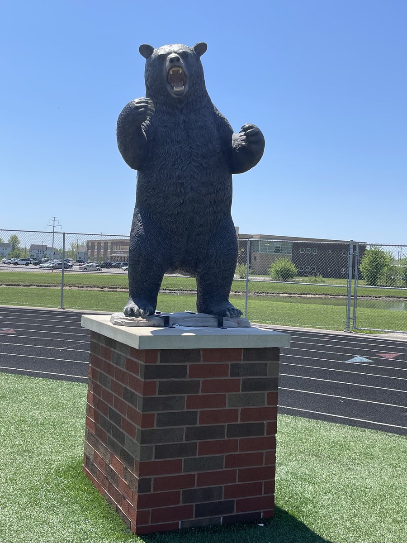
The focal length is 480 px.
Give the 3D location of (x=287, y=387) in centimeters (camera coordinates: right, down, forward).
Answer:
(106, 146, 605)

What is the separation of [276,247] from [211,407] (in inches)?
862

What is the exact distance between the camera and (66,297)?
16.8m

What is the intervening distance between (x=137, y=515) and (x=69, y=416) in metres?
2.21

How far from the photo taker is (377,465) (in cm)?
364

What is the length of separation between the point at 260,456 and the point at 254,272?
1050 inches

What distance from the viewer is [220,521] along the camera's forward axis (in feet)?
8.53

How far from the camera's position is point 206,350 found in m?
2.54

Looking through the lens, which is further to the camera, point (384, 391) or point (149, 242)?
point (384, 391)

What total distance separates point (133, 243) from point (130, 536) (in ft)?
5.28

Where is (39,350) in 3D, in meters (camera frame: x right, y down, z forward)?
(-2.56, 1.24, 7.49)

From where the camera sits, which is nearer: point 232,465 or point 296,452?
point 232,465

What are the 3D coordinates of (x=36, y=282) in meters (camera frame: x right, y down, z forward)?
(-8.01, 0.51, 23.03)

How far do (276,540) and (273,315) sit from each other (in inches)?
451

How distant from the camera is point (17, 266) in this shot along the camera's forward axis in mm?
14812

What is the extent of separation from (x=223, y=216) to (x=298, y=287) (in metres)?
21.8

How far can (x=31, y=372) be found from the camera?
6.09 metres

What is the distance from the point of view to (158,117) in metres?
2.91

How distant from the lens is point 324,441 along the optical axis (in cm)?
411

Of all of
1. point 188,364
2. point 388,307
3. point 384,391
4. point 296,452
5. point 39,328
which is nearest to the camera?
point 188,364

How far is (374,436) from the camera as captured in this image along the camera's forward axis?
435cm

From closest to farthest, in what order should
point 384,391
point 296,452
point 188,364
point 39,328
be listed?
point 188,364 < point 296,452 < point 384,391 < point 39,328

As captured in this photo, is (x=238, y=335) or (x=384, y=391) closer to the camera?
(x=238, y=335)
